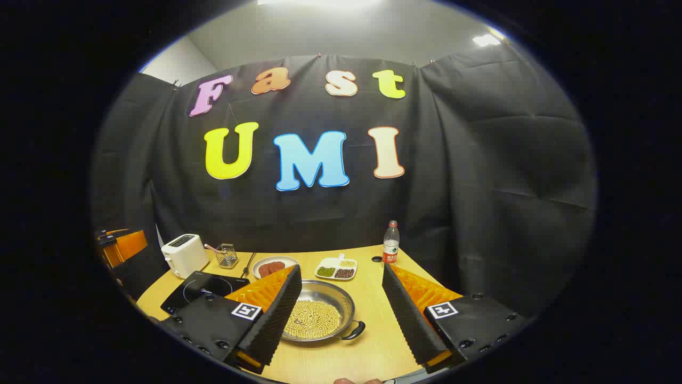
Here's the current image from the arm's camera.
**Question:** Estimate the real-world distance between point <318, 183> and the pot at <318, 312>.
a: 321mm
b: 604mm
**Answer:** b

**Question:** Is point <305, 128> nearer to the camera than the pot at <318, 312>, or the other way round?
a: the pot at <318, 312>
b: point <305, 128>
**Answer:** a

**Question:** Range to point <213, 153>?
a: 1125mm
b: 650mm
**Answer:** b

**Question:** Distance of point <475, 212> from the lens?
a: 635mm
b: 167mm
c: 326mm
**Answer:** a

